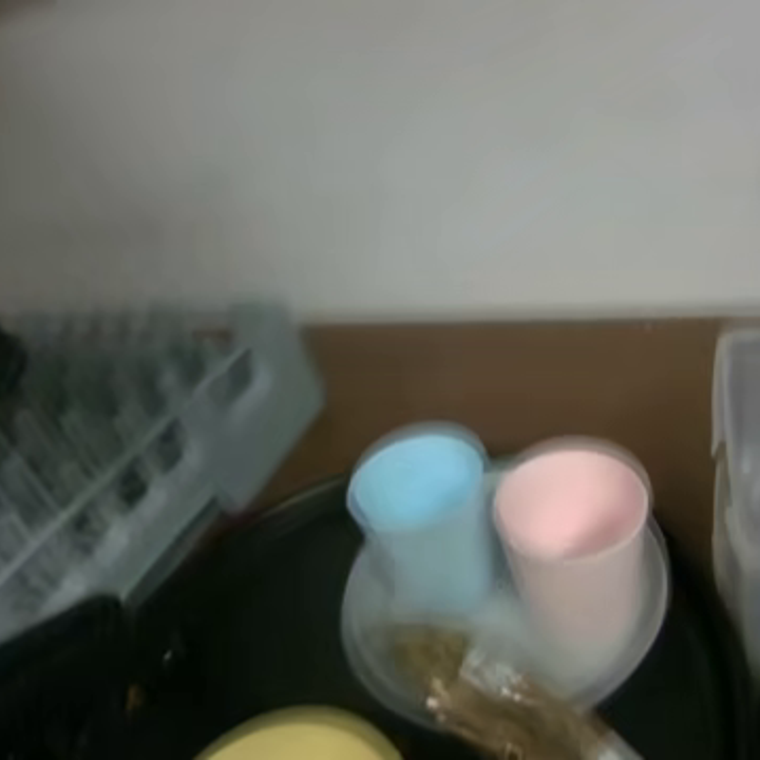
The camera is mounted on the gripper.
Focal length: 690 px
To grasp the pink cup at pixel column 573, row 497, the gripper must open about 0.06 m.
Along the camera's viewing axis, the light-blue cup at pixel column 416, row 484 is 0.40 m out.
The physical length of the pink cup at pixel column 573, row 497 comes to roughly 0.11 m.
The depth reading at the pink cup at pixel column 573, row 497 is 0.37 m.
